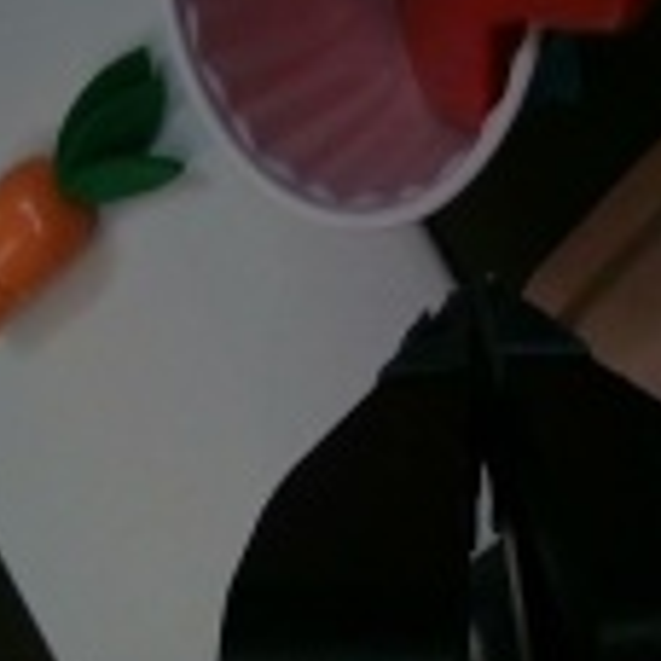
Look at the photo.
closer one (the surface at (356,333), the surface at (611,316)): The surface at (611,316)
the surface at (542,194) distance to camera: 27.7 centimeters
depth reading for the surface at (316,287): 32.1 centimeters
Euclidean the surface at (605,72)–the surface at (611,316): 5.5 centimeters
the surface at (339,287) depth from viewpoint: 31.6 centimeters
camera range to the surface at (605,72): 25.8 centimeters
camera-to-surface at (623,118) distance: 25.8 centimeters
